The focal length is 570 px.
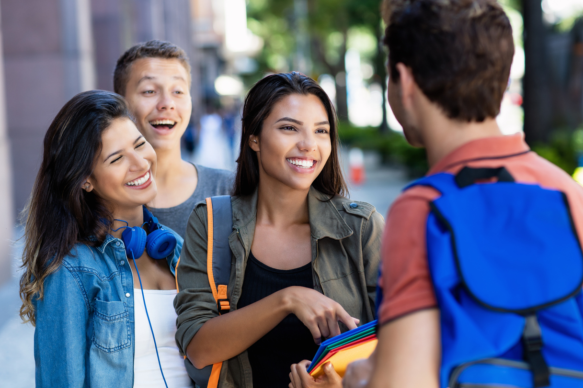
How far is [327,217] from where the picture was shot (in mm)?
2517

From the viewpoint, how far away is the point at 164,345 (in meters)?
2.46

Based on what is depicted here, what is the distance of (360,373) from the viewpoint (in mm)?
1372

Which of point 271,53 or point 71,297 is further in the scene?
point 271,53

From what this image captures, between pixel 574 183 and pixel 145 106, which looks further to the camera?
pixel 145 106

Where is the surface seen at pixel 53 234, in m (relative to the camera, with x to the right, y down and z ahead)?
(-1.00, 0.17, 2.39)

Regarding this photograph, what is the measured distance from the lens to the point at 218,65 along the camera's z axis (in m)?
68.0

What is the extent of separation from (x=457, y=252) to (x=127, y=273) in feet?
5.43

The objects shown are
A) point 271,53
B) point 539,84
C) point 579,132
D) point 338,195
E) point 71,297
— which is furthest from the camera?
point 271,53

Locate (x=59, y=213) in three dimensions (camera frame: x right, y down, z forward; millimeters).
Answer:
(-996, 82, 2451)

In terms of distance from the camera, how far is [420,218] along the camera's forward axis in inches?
49.4

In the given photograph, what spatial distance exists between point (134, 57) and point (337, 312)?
7.60ft

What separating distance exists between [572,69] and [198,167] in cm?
1316

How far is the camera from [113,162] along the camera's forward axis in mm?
2547

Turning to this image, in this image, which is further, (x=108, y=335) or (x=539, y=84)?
(x=539, y=84)

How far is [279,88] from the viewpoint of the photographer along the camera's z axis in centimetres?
258

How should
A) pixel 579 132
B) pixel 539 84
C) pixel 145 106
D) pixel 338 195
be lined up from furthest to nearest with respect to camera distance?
pixel 579 132 → pixel 539 84 → pixel 145 106 → pixel 338 195

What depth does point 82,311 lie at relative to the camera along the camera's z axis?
2.25 m

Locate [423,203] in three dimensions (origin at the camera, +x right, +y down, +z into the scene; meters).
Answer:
(0.29, 0.02, 1.27)

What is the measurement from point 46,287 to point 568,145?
10.1 m

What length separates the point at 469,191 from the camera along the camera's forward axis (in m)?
1.26

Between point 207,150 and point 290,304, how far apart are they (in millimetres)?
20569

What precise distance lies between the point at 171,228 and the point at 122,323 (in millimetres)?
1078
